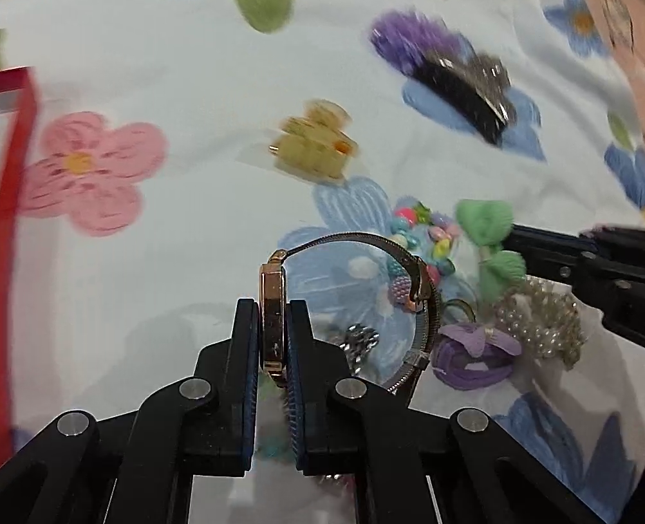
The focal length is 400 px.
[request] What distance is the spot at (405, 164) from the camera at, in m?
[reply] That's 0.239 meters.
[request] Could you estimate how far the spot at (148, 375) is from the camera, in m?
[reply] Maybe 0.145 meters.
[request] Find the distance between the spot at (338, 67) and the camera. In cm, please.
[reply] Roughly 26.5 centimeters.
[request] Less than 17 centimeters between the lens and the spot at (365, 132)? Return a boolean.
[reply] false
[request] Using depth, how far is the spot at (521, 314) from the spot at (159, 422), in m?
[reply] Looks like 0.199 meters.
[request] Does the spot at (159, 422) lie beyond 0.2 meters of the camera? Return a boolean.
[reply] false
